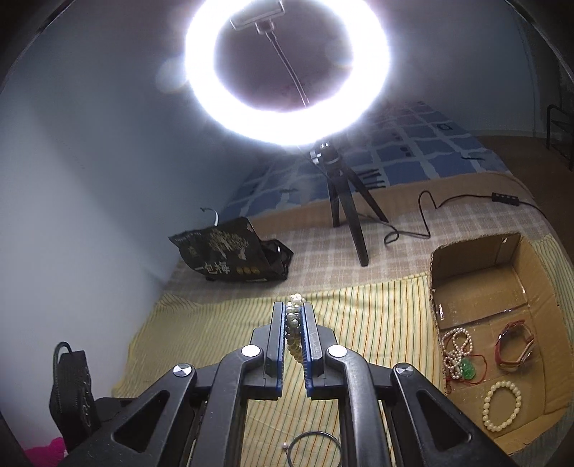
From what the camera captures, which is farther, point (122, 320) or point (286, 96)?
point (122, 320)

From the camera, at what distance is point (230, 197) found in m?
0.91

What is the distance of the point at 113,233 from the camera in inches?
17.60

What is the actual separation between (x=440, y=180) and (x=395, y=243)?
0.762 ft

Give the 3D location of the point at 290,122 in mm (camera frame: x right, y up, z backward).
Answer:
(3, 172, -265)

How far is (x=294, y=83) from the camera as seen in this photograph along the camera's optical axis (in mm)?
225

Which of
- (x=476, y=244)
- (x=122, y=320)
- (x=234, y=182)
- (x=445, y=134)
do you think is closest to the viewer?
(x=476, y=244)

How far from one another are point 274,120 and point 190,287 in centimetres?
44.2

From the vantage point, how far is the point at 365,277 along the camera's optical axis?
13.26 inches

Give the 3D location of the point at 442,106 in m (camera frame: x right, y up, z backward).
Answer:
(1.047, 0.979, -0.991)

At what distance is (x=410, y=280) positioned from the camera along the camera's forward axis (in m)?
0.29

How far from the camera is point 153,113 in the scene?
1.803 feet

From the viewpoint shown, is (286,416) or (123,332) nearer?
(286,416)

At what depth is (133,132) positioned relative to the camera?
0.49 meters

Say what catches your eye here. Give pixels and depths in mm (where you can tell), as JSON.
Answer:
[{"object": "red band", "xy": [513, 345]}, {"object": "bead bracelet", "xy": [502, 406]}, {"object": "black pouch", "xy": [68, 388]}, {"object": "black snack bag", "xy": [230, 259], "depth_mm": 414}, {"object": "twisted pearl rope", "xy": [295, 323]}, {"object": "thin dark bangle", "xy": [314, 433]}]

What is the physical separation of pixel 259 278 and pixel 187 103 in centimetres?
79.7

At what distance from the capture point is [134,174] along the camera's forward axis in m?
0.51

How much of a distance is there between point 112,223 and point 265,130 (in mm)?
479
